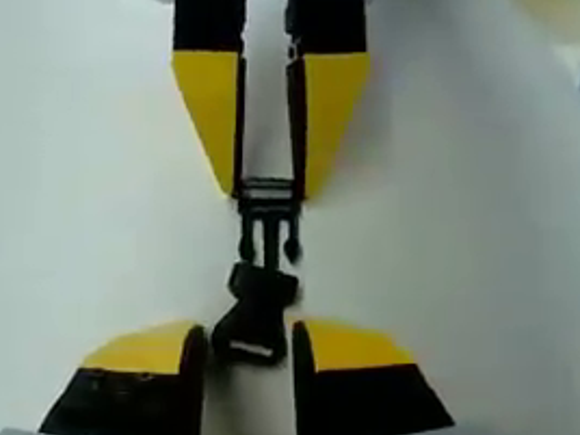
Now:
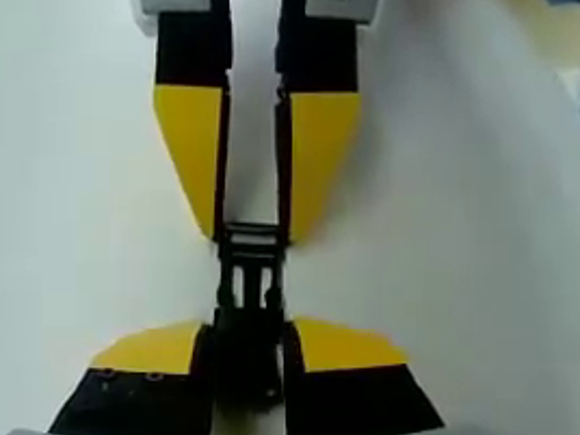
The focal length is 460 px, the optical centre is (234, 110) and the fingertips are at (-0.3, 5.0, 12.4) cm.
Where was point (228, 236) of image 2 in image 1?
[247, 192]
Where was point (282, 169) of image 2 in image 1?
[296, 126]
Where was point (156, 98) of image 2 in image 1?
[174, 63]
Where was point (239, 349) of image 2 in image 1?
[258, 301]
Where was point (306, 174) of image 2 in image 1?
[319, 131]
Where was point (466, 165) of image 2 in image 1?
[470, 134]
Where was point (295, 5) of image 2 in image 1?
out of view
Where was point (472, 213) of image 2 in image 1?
[478, 180]
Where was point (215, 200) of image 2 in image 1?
[234, 157]
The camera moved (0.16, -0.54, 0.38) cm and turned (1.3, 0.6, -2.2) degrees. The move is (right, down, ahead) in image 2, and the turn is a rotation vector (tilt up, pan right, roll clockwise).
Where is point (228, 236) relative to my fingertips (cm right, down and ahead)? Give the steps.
In image 1: (247, 192)
Lens distortion: too large to triangulate
Depth ≈ 13.8 cm
Right of the camera = (x − centre x) × depth ÷ focal length = (228 − 234) × 13.8 ÷ 460 = -0.2 cm
Down from the camera = (y − centre y) × depth ÷ focal length = (236 − 110) × 13.8 ÷ 460 = 3.8 cm
From the fingertips = (right, down, depth) − fingertips = (-0.2, 3.8, 13.8) − (-0.3, 5.0, 12.4) = (0.1, -1.2, 1.4) cm
Would the fingertips close on that exact spot? maybe
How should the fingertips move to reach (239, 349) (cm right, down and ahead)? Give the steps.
In image 1: (258, 301)
Lens distortion: too large to triangulate
Depth ≈ 11.3 cm
Right of the camera ≈ 0.1 cm
Down from the camera ≈ 6.5 cm
From the fingertips = (right, down, depth) − fingertips = (0.1, 6.5, 11.3) − (-0.3, 5.0, 12.4) = (0.4, 1.5, -1.1) cm
Would the fingertips close on that exact spot? maybe
